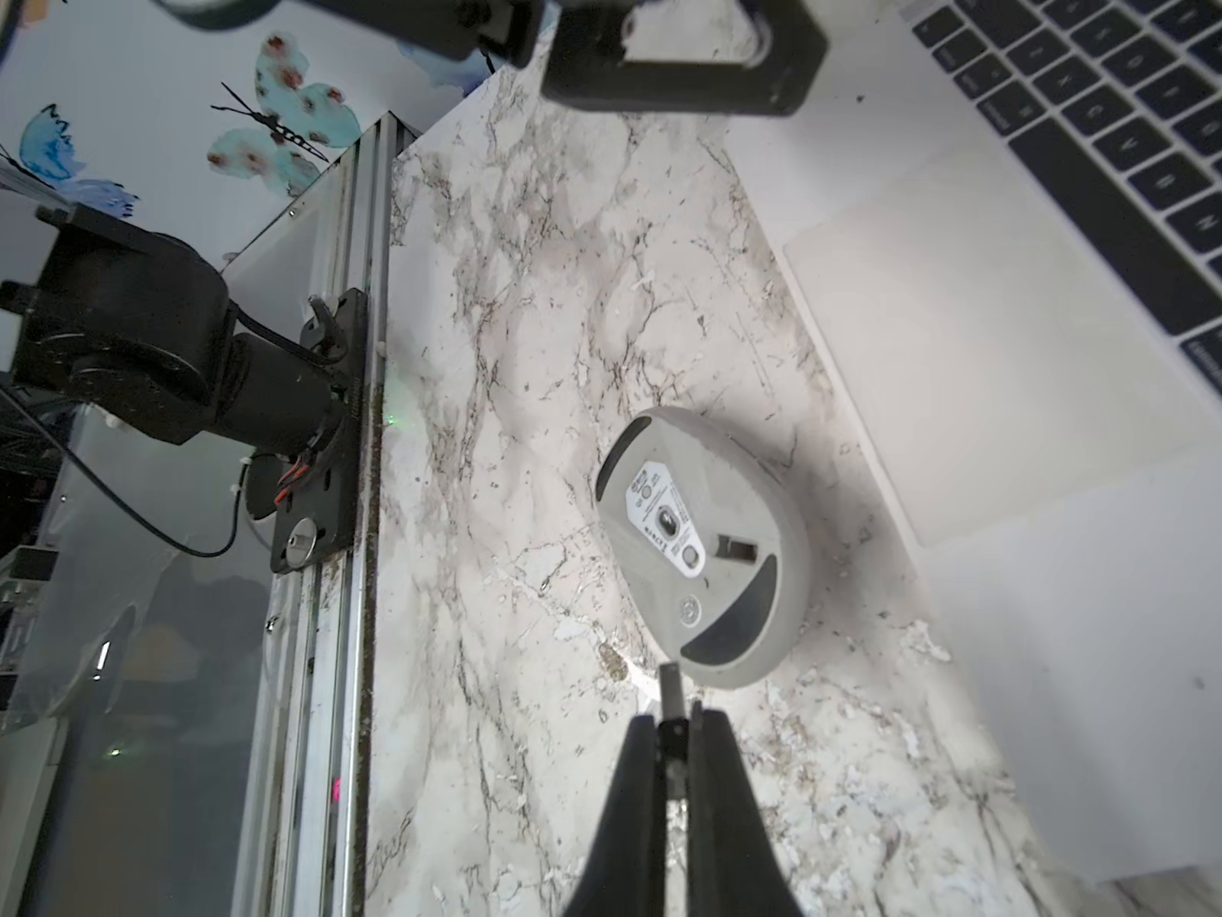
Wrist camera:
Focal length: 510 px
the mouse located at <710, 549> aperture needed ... 6 centimetres
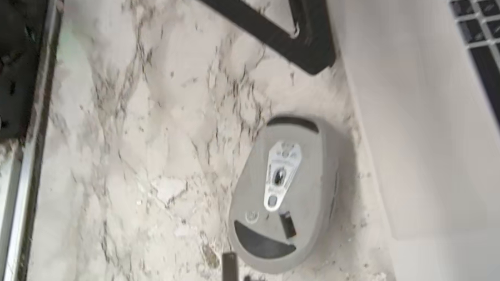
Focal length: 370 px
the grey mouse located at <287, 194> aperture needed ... 7 centimetres
